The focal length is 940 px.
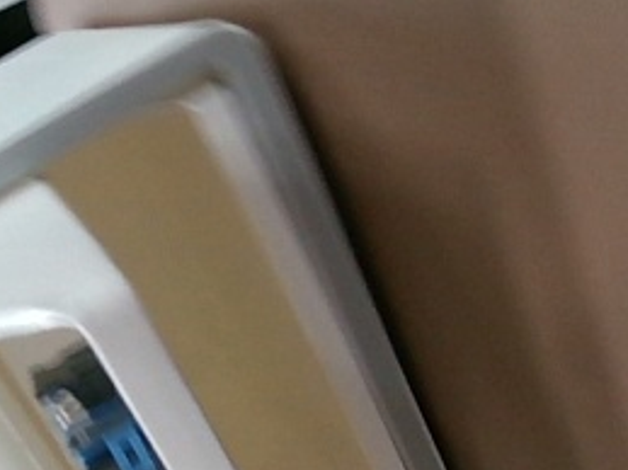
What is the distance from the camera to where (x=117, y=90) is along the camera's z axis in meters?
0.287

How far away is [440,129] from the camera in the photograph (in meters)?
0.240

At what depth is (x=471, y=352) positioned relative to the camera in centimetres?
29.3

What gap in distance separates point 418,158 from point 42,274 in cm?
10.4

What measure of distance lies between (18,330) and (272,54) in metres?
0.137

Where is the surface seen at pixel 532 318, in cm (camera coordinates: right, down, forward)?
(5.5, 2.2, 24.6)

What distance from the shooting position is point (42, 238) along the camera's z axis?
25.3 centimetres

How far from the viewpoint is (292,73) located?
0.315 metres

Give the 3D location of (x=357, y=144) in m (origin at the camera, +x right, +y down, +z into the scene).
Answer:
(0.012, -0.027, 0.295)

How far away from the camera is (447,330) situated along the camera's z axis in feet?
0.995

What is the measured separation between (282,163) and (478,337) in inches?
3.42

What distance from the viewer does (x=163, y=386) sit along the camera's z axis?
228mm

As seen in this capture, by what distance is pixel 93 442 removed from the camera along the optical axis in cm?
31.5

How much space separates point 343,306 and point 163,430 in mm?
120

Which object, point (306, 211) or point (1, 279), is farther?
point (306, 211)

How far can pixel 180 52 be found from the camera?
0.293 m

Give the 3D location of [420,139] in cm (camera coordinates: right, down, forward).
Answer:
(2.7, -2.4, 25.2)

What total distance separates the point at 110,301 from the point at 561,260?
0.103 m

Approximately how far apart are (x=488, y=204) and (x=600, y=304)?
0.039 metres
